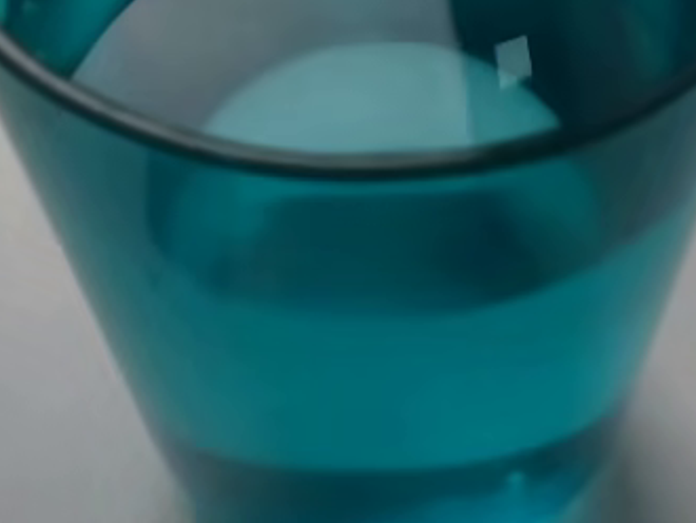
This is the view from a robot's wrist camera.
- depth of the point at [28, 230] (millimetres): 203
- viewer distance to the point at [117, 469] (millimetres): 182
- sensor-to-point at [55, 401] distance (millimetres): 188
